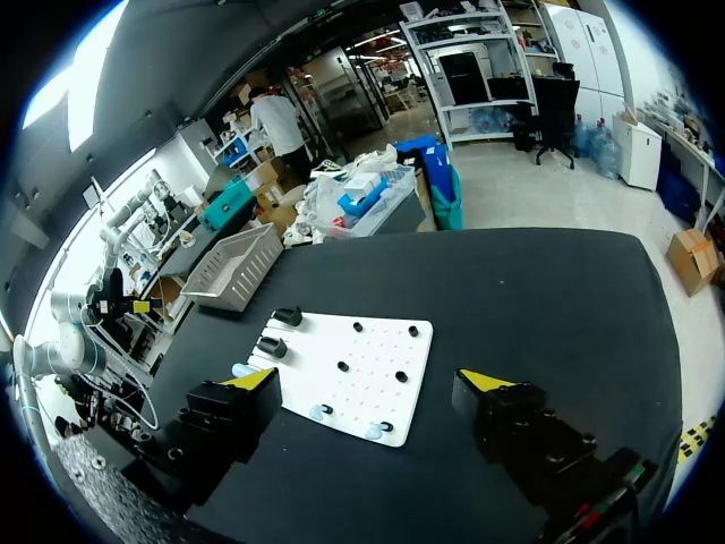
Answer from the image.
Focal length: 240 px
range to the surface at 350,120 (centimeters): 424
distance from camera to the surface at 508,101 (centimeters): 165
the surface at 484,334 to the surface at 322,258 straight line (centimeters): 36
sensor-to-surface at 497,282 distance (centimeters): 30
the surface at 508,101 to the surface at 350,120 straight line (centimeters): 355
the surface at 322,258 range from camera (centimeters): 51
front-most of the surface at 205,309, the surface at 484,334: surface at 484,334
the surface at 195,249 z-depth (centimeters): 124
